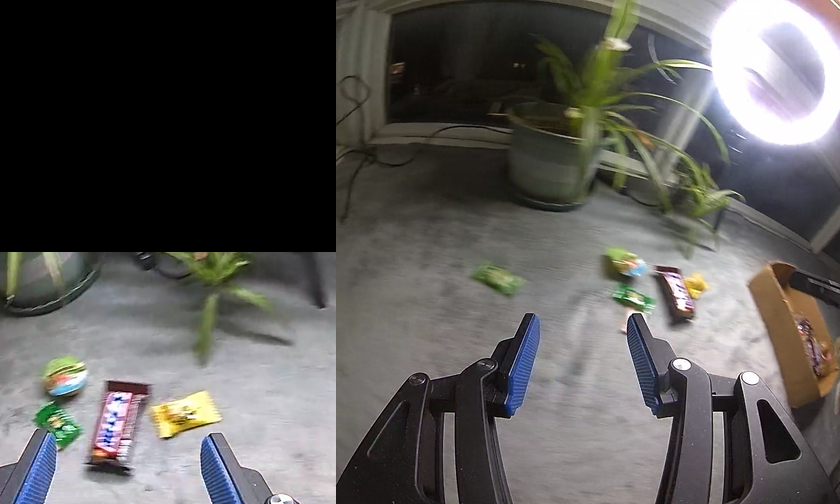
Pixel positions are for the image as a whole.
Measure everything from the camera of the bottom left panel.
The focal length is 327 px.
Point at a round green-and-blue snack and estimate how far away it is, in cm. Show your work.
Position in the image: (65, 377)
Edge pixels: (42, 380), (88, 372)
Size in the image = sqrt((88 - 42)^2 + (380 - 372)^2) = 47 px
Actual size ≈ 4.5 cm
Distance = focal length * actual size / size in the image = 327 * 4.5 / 47 = 31.3 cm
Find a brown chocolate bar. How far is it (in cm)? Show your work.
Position in the image: (116, 425)
Edge pixels: (96, 420), (135, 429)
Size in the image = sqrt((135 - 96)^2 + (429 - 420)^2) = 40 px
Actual size ≈ 3.2 cm
Distance = focal length * actual size / size in the image = 327 * 3.2 / 40 = 26.2 cm
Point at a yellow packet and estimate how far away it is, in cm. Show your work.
Position in the image: (185, 412)
Edge pixels: (154, 424), (215, 404)
Size in the image = sqrt((215 - 154)^2 + (424 - 404)^2) = 64 px
Actual size ≈ 5.3 cm
Distance = focal length * actual size / size in the image = 327 * 5.3 / 64 = 27.1 cm
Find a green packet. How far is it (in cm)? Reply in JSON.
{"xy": [57, 423], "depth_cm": 28.4}
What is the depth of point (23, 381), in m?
0.333
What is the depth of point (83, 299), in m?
0.387
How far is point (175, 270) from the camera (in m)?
0.374
